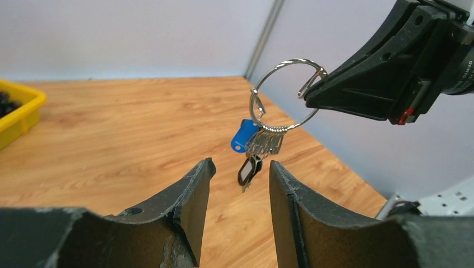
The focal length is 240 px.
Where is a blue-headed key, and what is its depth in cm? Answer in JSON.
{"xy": [249, 128], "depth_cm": 26.5}
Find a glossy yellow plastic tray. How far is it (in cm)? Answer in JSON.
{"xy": [18, 121], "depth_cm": 41.3}
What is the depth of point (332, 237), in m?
0.05
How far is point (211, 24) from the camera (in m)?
0.80
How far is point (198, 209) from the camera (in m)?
0.11
